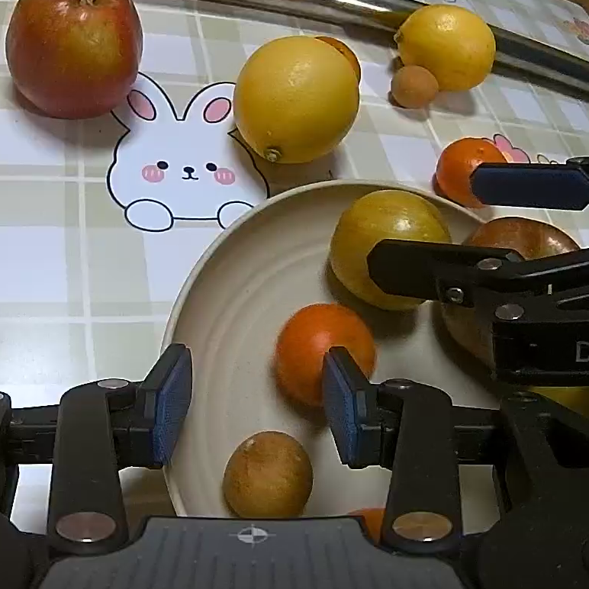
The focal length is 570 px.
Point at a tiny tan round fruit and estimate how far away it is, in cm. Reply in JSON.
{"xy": [265, 481], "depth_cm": 15.1}
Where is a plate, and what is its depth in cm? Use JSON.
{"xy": [265, 268], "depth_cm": 21.3}
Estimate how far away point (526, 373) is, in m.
0.122
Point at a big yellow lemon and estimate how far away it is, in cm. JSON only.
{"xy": [295, 92], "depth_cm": 22.7}
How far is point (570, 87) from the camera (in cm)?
41.6
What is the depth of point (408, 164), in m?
0.294
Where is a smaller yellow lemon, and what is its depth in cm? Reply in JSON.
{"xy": [448, 40], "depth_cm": 30.6}
